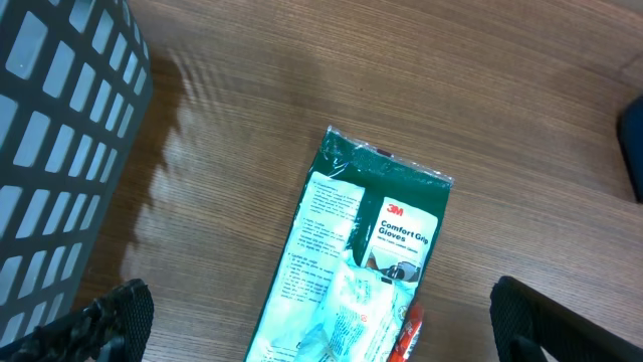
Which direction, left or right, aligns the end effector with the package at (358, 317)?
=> right
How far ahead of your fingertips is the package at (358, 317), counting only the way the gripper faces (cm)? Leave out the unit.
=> 11.4
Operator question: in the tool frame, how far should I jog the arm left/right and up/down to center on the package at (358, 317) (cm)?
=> 2.9 to the right, 13.8 down
